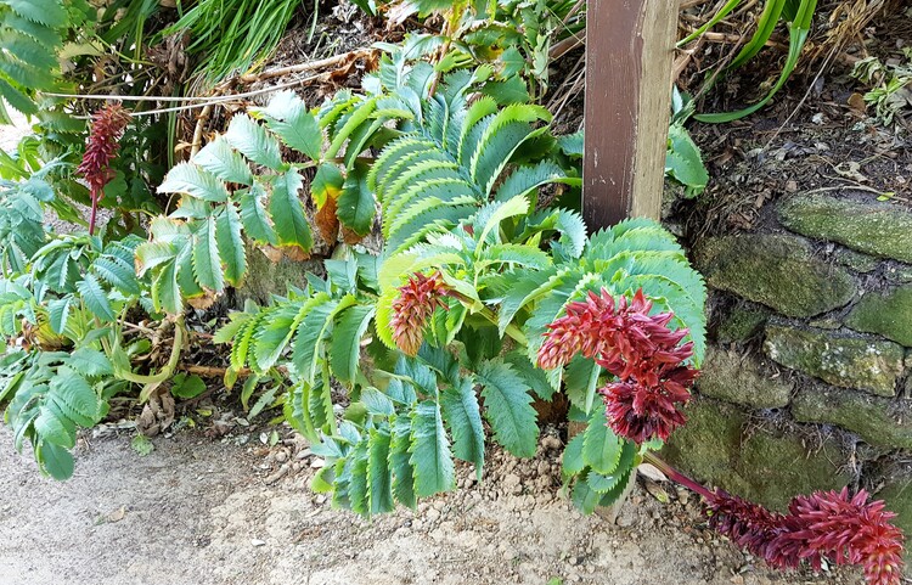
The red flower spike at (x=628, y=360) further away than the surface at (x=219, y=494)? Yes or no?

no

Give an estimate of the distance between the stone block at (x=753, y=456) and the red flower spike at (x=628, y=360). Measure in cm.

64.8

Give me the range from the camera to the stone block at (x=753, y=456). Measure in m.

1.604

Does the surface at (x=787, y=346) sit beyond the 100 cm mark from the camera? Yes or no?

yes

